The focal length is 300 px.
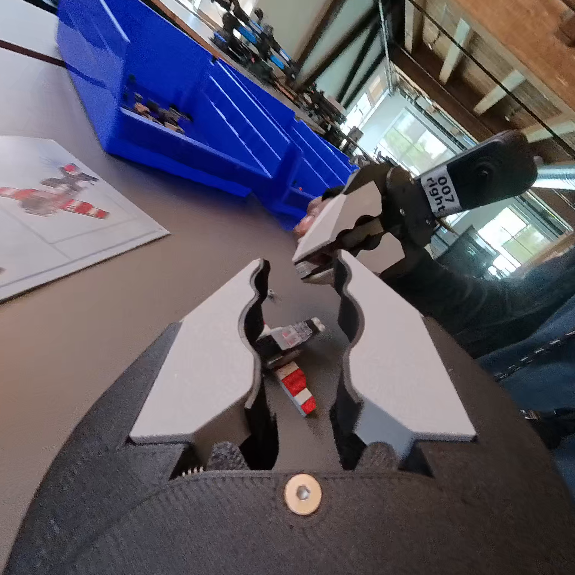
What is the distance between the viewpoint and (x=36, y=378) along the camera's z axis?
0.484 feet

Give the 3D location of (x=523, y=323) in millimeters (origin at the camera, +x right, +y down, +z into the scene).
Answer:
(268, 40, 327)

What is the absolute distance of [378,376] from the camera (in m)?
0.074

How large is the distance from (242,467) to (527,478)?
0.053 metres

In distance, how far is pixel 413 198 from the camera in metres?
0.259

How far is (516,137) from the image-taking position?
0.197 metres

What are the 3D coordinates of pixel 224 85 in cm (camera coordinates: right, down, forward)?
(-10.0, -32.8, 50.0)

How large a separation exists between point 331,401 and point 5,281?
0.763ft

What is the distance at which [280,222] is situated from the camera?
474 mm

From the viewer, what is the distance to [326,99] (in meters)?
3.908

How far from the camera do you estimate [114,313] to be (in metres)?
0.196

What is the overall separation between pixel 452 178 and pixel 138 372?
0.261 meters

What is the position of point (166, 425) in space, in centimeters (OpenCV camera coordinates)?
(-2.6, 3.0, 6.6)

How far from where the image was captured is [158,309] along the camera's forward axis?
0.219 metres

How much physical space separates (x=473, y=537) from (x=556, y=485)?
0.074 ft

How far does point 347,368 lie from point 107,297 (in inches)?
7.12

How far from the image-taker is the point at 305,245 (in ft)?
0.625
